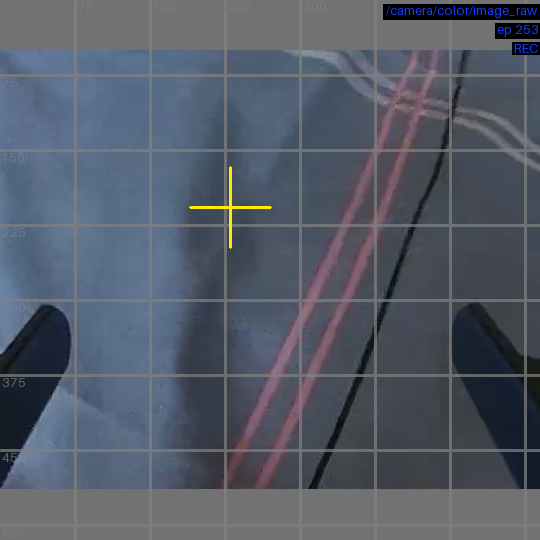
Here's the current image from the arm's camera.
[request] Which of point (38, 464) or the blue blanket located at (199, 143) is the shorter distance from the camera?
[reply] Point (38, 464).
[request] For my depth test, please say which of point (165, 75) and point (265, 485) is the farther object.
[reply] Point (165, 75).
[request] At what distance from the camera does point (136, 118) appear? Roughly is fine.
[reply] 236 millimeters.
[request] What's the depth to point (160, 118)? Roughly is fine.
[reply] 236 millimeters.
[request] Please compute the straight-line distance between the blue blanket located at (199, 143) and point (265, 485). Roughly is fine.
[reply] 164 millimeters.
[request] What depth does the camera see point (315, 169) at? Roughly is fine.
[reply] 237 millimeters.
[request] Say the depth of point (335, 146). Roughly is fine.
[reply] 242 millimeters.
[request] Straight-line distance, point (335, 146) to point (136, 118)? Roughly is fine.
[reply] 106 millimeters.
